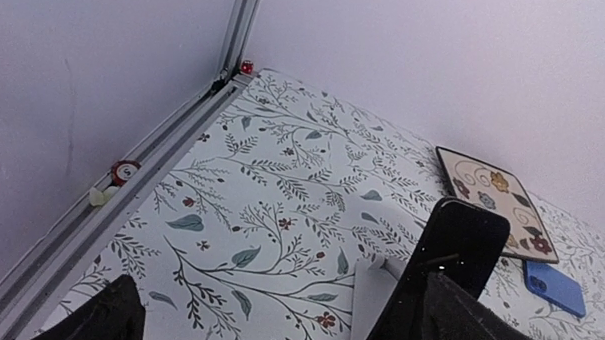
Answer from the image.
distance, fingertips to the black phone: 169 mm
